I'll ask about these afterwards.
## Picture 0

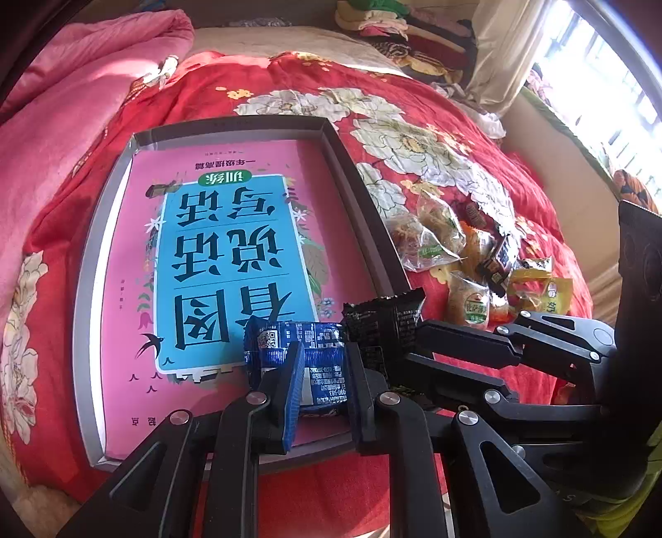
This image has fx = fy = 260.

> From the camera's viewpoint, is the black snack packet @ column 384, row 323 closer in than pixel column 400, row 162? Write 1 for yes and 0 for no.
1
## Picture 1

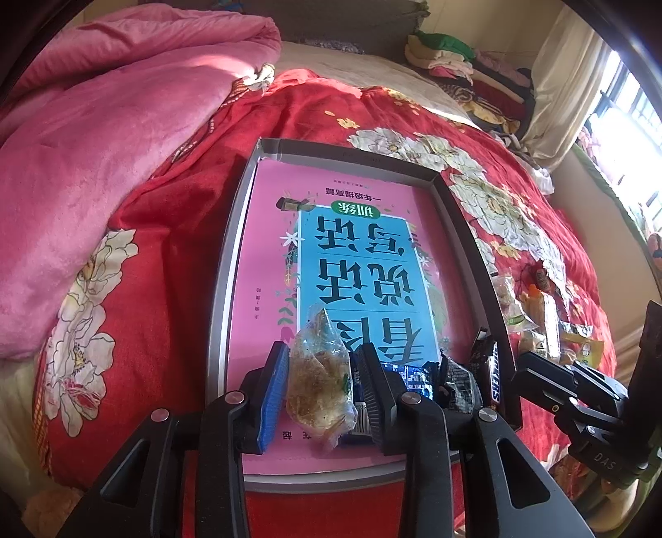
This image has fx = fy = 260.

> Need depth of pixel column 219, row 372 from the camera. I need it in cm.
13.8
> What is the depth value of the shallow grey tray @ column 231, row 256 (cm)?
17.8
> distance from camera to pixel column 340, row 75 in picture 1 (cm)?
62.9
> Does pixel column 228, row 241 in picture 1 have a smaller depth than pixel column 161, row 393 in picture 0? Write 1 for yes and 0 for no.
0
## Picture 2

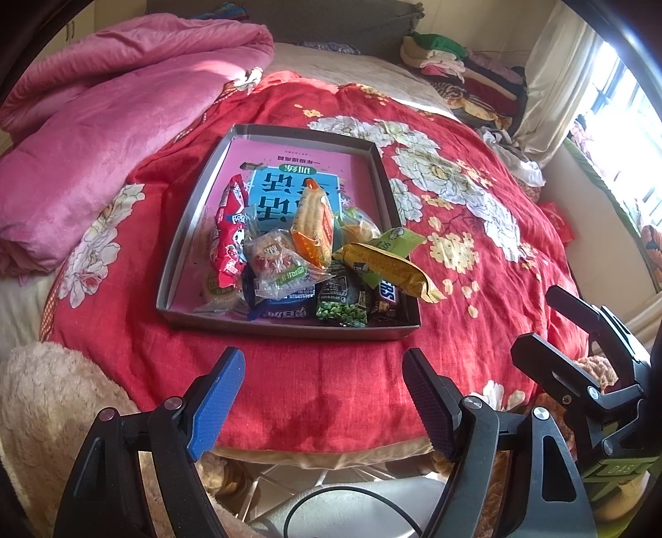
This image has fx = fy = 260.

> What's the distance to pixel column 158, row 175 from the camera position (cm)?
27.6
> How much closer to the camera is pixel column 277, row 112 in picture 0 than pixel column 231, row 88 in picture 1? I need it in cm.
4.4
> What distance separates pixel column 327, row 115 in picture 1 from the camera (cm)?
35.0
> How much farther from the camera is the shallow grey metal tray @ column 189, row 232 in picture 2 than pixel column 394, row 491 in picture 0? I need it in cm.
18.8
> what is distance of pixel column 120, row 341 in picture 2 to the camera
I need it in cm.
17.4
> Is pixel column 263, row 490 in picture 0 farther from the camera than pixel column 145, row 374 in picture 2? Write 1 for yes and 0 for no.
0
